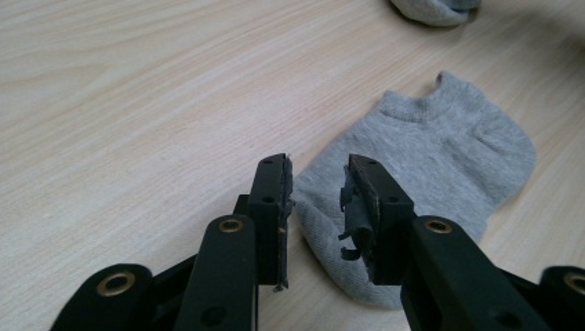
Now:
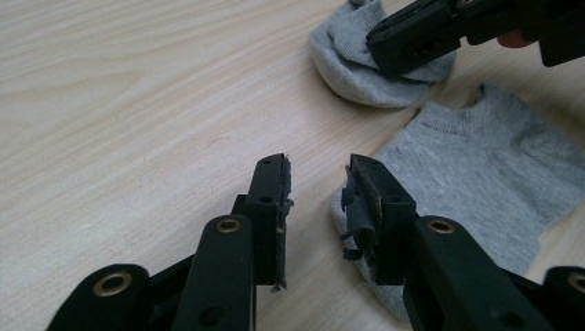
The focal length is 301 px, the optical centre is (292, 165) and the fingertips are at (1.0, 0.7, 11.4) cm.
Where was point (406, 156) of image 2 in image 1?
[362, 143]
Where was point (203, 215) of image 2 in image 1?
[164, 203]
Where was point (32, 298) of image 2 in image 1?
out of view
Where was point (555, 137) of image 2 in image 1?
[507, 123]
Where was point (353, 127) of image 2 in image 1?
[315, 116]
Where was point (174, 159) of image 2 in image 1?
[138, 149]
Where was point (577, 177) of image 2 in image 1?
[525, 160]
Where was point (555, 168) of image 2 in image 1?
[505, 153]
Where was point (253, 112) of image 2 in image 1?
[217, 103]
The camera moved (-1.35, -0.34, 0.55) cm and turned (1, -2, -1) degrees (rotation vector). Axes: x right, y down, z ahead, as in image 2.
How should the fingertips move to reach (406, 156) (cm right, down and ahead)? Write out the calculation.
Match in image 1: (362, 143)
Lens distortion: small
With the camera's turn undone = (362, 143) rotated by (-1, 2, 1) degrees = (373, 149)
Shift in x = 373 - 406 = -33 px
Pixels from centre = 373 - 292 = 81 px
Depth = (focal length × move right - pixels from centre × move ahead) / shift = (301 × (-1.35) - 81 × 0.55) / (-33) = (-406.35 - 44.55) / (-33) = -450.9 / (-33) = 13.7 cm
Right of the camera = (x - centre x) × depth / focal length = (406 - 292) × 13.7 / 301 = 5.2 cm
Down from the camera = (y - centre y) × depth / focal length = (156 - 165) × 13.7 / 301 = -0.4 cm
From the fingertips = (right, down, depth) - fingertips = (5.2, -0.4, 13.7) - (1.0, 0.7, 11.4) = (4.2, -1.1, 2.3) cm
Is that point where the fingertips would close? no
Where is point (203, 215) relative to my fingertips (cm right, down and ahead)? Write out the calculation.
Match in image 1: (164, 203)
Lens distortion: small
With the camera's turn undone = (164, 203) rotated by (-1, 2, 1) degrees = (175, 206)
Shift in x = 175 - 203 = -28 px
Pixels from centre = 175 - 292 = -117 px
Depth = (focal length × move right - pixels from centre × move ahead) / shift = (301 × (-1.35) - (-117) × 0.55) / (-28) = (-406.35 - (-64.35)) / (-28) = -342 / (-28) = 12.2 cm
Right of the camera = (x - centre x) × depth / focal length = (203 - 292) × 12.2 / 301 = -3.6 cm
Down from the camera = (y - centre y) × depth / focal length = (215 - 165) × 12.2 / 301 = 2.0 cm
From the fingertips = (right, down, depth) - fingertips = (-3.6, 2.0, 12.2) - (1.0, 0.7, 11.4) = (-4.6, 1.3, 0.8) cm
Is that point where the fingertips would close? maybe
